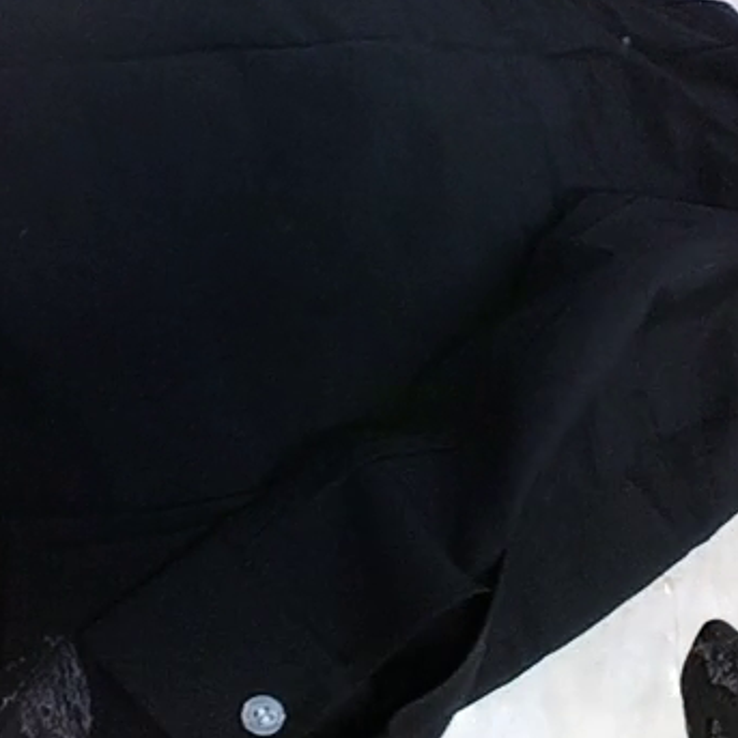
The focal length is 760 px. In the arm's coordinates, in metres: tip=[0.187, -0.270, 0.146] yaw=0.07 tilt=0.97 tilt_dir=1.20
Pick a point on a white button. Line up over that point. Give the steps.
White button: at (259, 715)
Going straight down, the gripper lands at: (147, 630)
Error right in the image ≈ 0.029 m
Error up in the image ≈ -0.023 m
Image right, in the arm's axes = (cos(yaw), sin(yaw)) = (cos(0.07), sin(0.07)) = (0.998, 0.070)
Image up, in the arm's axes = (-sin(yaw), cos(yaw)) = (-0.070, 0.998)
Move = error right × image right + error up × image up = 0.029 × (0.998, 0.070) + (-0.023) × (-0.070, 0.998) = (0.031, -0.021) m
New position = tip + move = (0.187, -0.270) + (0.031, -0.021) = (0.218, -0.291) m
Distance to move = √(0.031² + (-0.021)²) = 0.037 m
Already lined up (within 0.02 m)? 0.037 ≥ 0.02, so no
